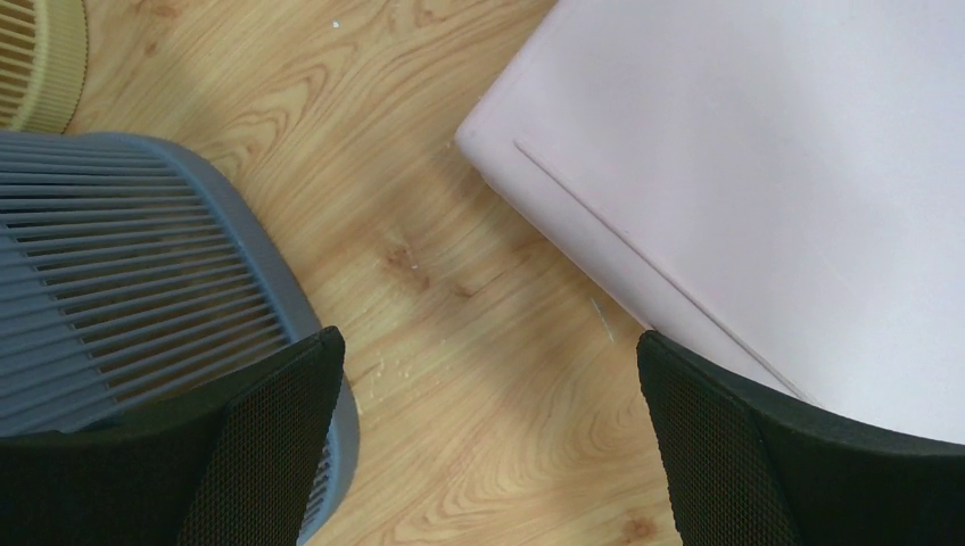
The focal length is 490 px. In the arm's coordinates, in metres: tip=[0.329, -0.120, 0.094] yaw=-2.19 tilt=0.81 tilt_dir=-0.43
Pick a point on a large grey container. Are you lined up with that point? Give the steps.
Large grey container: pixel (151, 298)
Spot straight below the gripper: (525, 303)
Offset right in the picture ≈ -0.130 m
Offset up in the picture ≈ 0.005 m
Picture right, in the arm's axes = (cos(yaw), sin(yaw)) = (cos(-2.19), sin(-2.19)) = (-0.580, -0.814)
Picture up, in the arm's axes = (-sin(yaw), cos(yaw)) = (0.814, -0.580)
Move = offset right * picture right + offset up * picture up = -0.130 * (-0.580, -0.814) + 0.005 * (0.814, -0.580) = (0.079, 0.103) m
New position = tip + move = (0.329, -0.120) + (0.079, 0.103) = (0.408, -0.017) m
Length of the move = sqrt(0.079^2 + 0.103^2) = 0.130 m
Lined up (within 0.02 m)? 0.130 >= 0.02, so no
